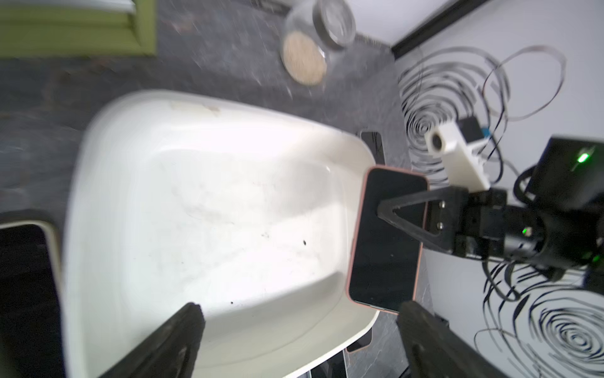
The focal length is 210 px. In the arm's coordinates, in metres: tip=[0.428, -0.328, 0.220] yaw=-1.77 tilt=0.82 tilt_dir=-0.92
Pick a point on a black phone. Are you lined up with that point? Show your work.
Black phone: at (385, 255)
Going straight down, the gripper lands at: (205, 250)
Gap right in the image ~ 0.165 m
Gap up in the image ~ -0.002 m
Image right, in the arm's axes = (cos(yaw), sin(yaw)) = (cos(-1.77), sin(-1.77)) = (-0.198, -0.980)
Image up, in the arm's axes = (-sin(yaw), cos(yaw)) = (0.980, -0.198)
Move = gap right * image right + gap up * image up = 0.165 * (-0.198, -0.980) + (-0.002) * (0.980, -0.198) = (-0.035, -0.161) m
Target = tip + move = (0.428, -0.328) + (-0.035, -0.161) = (0.393, -0.489) m
Length of the move = sqrt((-0.035)**2 + (-0.161)**2) = 0.165 m
Lined up (within 0.02 m)? 0.165 >= 0.02, so no
